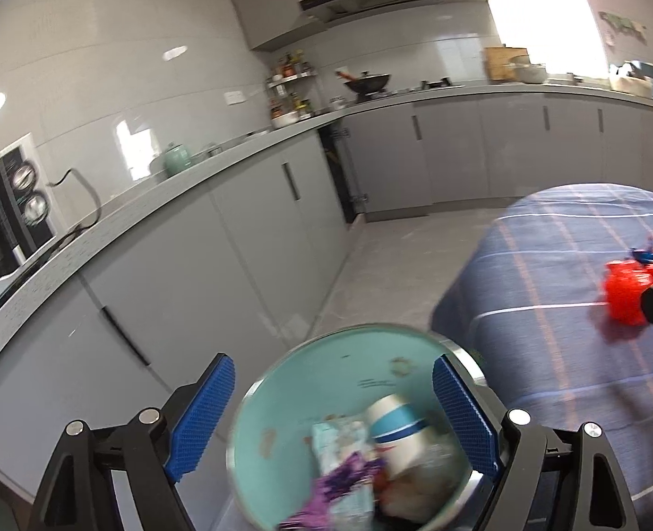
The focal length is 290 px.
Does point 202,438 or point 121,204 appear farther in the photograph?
point 121,204

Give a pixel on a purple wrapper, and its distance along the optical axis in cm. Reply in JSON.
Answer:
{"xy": [337, 486], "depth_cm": 21.4}

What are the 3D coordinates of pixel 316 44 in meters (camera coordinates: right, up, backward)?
(-0.086, 1.728, -1.791)

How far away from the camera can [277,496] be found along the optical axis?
20.2 centimetres

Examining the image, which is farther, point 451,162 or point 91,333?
point 451,162

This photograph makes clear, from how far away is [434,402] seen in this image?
0.873 feet

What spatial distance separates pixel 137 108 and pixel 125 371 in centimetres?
114.8

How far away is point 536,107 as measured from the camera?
1146 millimetres

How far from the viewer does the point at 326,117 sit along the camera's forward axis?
1387 mm

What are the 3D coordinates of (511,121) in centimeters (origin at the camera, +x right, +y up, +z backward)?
(104.2, 83.8, -126.2)

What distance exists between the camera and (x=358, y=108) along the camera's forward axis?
1.530m

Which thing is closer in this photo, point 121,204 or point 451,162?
point 121,204

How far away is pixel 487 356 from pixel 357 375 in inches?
6.16

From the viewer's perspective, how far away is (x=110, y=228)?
40.9 cm

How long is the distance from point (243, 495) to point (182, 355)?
18.48 inches

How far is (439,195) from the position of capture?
5.525ft

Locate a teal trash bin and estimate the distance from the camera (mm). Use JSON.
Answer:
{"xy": [285, 405], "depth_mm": 285}

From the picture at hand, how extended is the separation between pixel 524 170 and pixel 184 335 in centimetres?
185.7

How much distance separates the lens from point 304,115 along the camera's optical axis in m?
1.993
